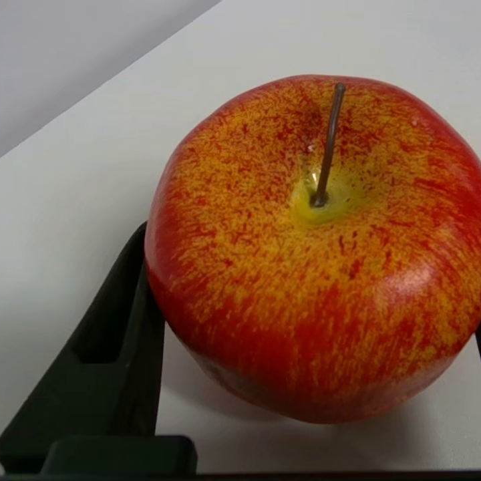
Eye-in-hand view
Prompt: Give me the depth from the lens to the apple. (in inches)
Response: 2.9

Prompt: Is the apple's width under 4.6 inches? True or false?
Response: True.

